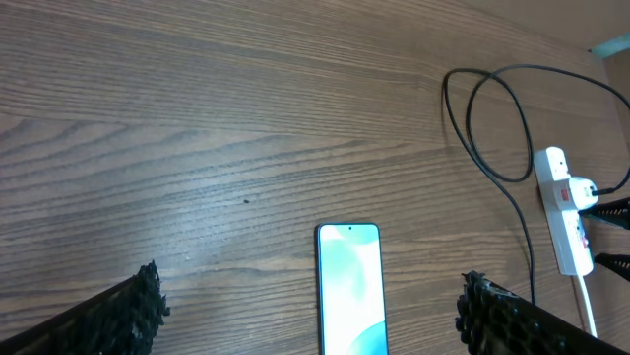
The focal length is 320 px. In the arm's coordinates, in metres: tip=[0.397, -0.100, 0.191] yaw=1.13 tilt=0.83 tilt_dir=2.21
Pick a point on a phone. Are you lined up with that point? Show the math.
Phone: at (352, 324)
Spot straight below the gripper: (203, 271)
Gap right in the image ≈ 0.143 m
Gap up in the image ≈ -0.051 m
Image right, in the arm's axes = (cos(yaw), sin(yaw)) = (cos(1.13), sin(1.13)) = (0.427, 0.904)
Image up, in the arm's axes = (-sin(yaw), cos(yaw)) = (-0.904, 0.427)
Move = gap right * image right + gap up * image up = 0.143 * (0.427, 0.904) + (-0.051) * (-0.904, 0.427) = (0.107, 0.107) m
Goal = tip + move = (0.397, -0.100) + (0.107, 0.107) = (0.504, 0.007) m
Length of the move = sqrt(0.107^2 + 0.107^2) = 0.151 m
Lined up (within 0.02 m)? 0.151 >= 0.02, so no
